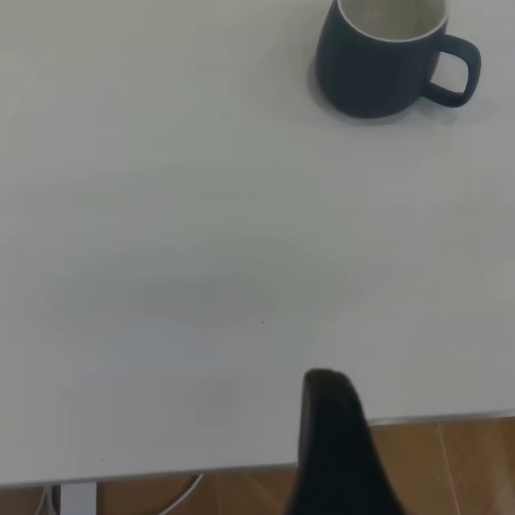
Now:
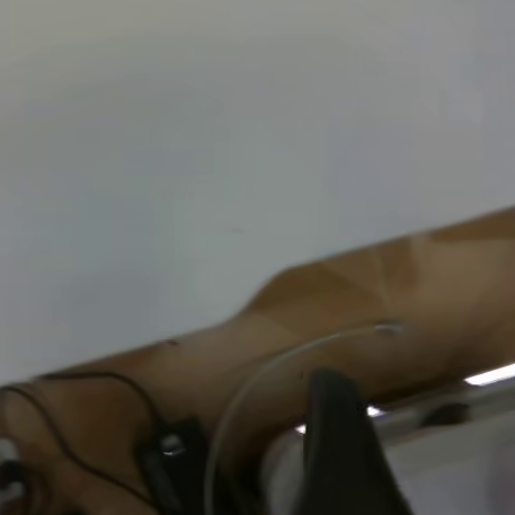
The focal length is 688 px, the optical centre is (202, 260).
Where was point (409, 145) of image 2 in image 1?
[502, 328]
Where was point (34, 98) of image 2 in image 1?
[166, 232]
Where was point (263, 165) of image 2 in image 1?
[358, 320]
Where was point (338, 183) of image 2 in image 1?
[429, 349]
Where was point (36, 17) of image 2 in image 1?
[181, 172]
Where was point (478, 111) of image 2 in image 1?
out of view
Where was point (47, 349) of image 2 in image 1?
[128, 451]
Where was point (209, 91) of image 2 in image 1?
[316, 250]
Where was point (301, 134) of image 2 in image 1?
[397, 300]
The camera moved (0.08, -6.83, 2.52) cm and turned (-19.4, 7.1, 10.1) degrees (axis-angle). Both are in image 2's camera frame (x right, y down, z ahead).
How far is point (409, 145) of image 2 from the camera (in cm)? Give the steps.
Same point in image 1: (502, 328)
Lens distortion: small
Without the rotation = (502, 328) rotated by (19.4, -7.1, -10.1) degrees = (400, 48)
Disparity in y = 48 - 145 = -97 px
Pixels from centre = 48 - 260 = -212 px
Depth = (focal length * move down - pixels from centre * move ahead) / disparity = (688 * (-6.83) - (-212) * 2.52) / (-97) = (-4699.04 - (-534.24)) / (-97) = -4164.8 / (-97) = 42.9 cm
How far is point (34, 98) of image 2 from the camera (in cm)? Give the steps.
Same point in image 1: (166, 232)
Lens distortion: small
Without the rotation = (166, 232) rotated by (19.4, -7.1, -10.1) degrees = (46, 0)
Disparity in y = 0 - 98 = -98 px
Pixels from centre = 0 - 260 = -260 px
Depth = (focal length * move down - pixels from centre * move ahead) / disparity = (688 * (-6.83) - (-260) * 2.52) / (-98) = (-4699.04 - (-655.2)) / (-98) = -4043.84 / (-98) = 41.3 cm
